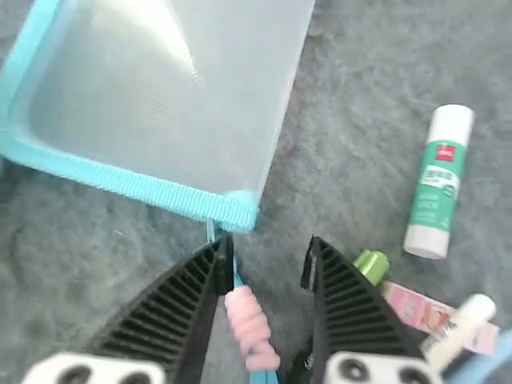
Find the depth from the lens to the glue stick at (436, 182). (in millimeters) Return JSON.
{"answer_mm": 184}
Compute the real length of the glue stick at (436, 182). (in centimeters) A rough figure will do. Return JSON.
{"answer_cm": 8}
